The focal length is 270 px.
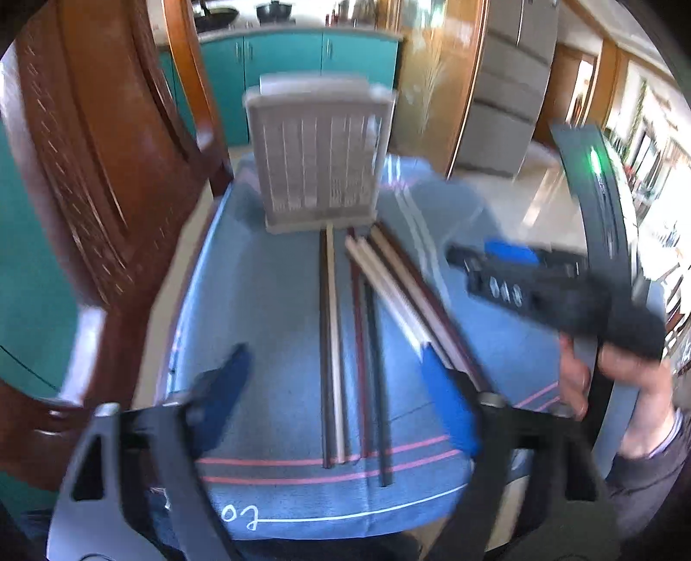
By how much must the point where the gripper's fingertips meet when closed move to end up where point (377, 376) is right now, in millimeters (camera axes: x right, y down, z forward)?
(34, 43, 67)

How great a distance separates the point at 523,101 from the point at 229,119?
73.52 inches

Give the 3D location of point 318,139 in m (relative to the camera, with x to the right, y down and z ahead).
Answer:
(-0.014, -0.132, 0.229)

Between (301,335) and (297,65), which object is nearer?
(301,335)

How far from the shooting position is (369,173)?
0.271 metres

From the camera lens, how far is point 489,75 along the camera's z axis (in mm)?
1016

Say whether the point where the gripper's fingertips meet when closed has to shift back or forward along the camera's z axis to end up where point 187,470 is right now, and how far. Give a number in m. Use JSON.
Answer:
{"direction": "back", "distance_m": 0.086}

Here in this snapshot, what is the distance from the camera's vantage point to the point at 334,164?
255 millimetres

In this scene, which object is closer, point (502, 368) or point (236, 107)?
point (502, 368)

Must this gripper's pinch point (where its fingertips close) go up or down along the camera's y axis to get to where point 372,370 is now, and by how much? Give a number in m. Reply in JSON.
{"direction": "down", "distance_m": 0.039}

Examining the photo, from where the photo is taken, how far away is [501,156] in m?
1.445

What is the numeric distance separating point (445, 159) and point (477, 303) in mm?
887

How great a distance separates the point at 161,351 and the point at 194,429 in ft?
0.537

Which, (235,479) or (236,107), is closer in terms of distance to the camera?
(235,479)

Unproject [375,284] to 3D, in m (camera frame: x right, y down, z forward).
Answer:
(0.039, 0.006, 0.249)

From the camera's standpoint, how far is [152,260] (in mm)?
162

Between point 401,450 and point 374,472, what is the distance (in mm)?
26

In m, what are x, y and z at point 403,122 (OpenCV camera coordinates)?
(0.386, -0.860, 1.254)

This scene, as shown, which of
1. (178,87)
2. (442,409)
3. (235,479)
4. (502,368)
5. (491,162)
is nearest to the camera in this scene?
(442,409)

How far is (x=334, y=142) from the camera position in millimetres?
235

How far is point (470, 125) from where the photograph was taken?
4.161ft

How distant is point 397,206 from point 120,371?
35.5cm

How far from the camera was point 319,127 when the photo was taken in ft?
0.718

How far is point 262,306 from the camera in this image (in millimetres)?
237

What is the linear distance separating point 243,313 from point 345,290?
0.098m

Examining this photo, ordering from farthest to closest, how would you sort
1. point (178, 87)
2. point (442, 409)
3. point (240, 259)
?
1. point (178, 87)
2. point (240, 259)
3. point (442, 409)

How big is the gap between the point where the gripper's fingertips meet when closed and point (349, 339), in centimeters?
9.1
